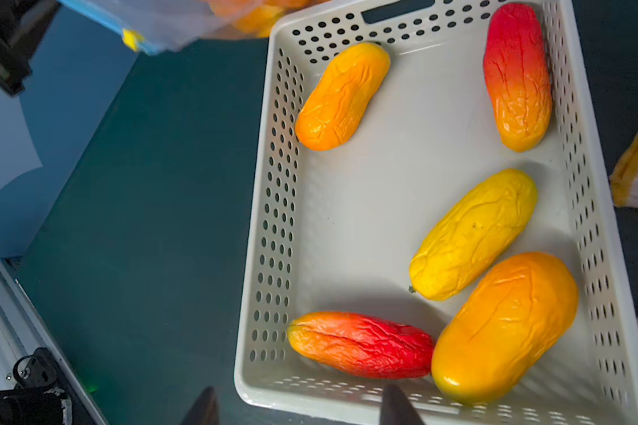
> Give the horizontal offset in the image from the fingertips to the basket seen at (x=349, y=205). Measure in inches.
Maybe 2.2 in to the right.
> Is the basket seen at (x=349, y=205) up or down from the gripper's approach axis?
You'd move down.
